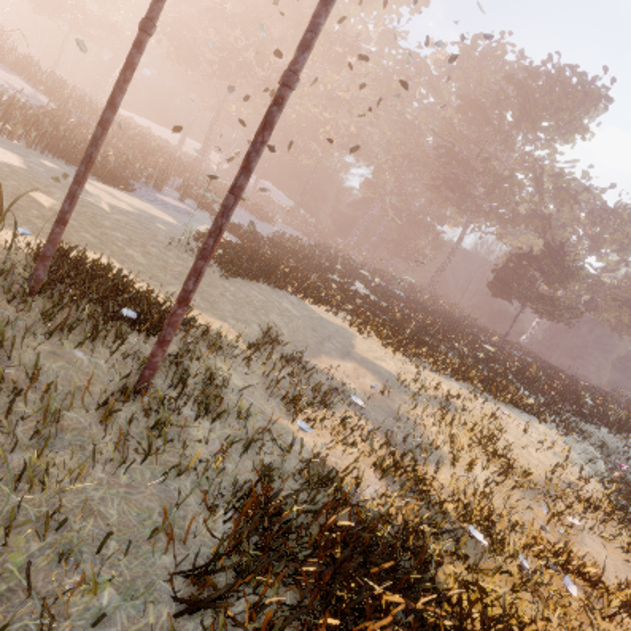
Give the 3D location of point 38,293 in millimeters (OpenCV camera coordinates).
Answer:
(-3649, -303, 6361)

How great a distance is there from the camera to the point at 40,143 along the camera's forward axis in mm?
19410

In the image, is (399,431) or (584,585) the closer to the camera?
(584,585)

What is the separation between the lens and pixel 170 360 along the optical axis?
694 cm

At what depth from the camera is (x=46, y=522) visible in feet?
12.0

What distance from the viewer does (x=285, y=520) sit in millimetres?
5267

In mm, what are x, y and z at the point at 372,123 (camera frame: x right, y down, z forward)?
(6543, -22890, 58685)

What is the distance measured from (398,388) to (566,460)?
410cm

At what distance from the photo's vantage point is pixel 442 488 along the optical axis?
8326 mm

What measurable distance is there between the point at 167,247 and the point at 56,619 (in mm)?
11428

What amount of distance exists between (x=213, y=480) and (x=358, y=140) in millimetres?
75942

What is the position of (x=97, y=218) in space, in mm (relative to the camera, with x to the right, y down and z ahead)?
(-5759, -2570, 12667)

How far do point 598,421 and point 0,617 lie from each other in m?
24.2

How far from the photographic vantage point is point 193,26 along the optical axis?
46519mm

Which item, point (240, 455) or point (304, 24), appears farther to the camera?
point (304, 24)

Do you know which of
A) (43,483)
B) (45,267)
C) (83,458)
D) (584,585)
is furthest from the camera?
(584,585)

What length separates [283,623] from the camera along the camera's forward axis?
3.85 metres

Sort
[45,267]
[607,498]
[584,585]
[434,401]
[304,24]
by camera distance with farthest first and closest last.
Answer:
1. [304,24]
2. [434,401]
3. [607,498]
4. [584,585]
5. [45,267]

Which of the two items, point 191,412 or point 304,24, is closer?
point 191,412

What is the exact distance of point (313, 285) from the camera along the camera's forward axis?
725 inches

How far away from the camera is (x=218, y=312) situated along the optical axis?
36.2 feet

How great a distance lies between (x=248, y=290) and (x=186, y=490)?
9.73 metres

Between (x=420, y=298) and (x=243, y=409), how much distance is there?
40574 mm
